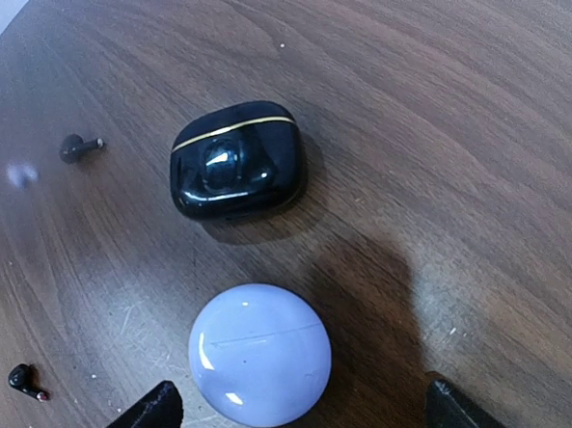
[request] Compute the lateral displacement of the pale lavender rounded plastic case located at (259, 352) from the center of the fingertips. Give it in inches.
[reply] Should be 0.5 inches to the left.
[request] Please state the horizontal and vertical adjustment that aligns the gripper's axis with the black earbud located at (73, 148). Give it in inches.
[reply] Move 5.3 inches to the left and 2.6 inches up.
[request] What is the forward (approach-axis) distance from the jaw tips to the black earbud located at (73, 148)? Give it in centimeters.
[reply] The black earbud located at (73, 148): 10.1 centimeters.
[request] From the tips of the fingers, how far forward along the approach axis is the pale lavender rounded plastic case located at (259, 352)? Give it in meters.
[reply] Around 0.009 meters to go.
